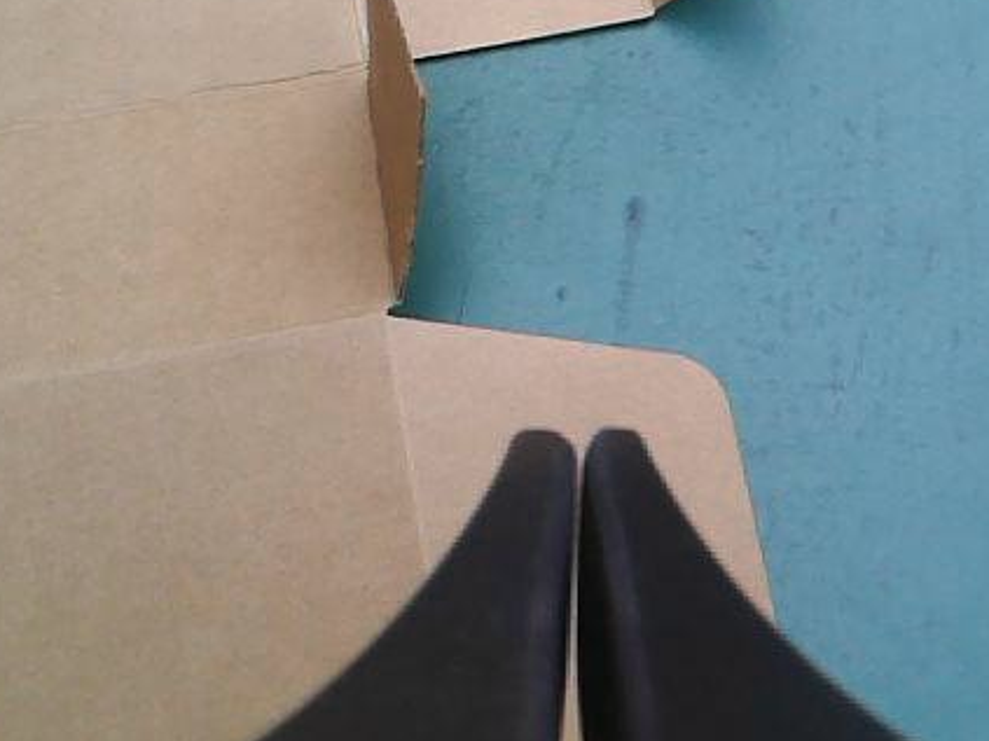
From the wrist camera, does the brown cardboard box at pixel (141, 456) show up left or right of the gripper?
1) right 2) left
2
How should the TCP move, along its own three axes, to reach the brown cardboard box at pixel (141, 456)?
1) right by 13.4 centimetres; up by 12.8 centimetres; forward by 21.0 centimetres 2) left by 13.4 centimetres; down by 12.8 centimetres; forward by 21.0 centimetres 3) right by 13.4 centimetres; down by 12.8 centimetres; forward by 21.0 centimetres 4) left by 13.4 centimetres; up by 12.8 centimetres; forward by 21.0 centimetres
2
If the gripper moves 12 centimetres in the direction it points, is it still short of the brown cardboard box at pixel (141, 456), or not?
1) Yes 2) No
1
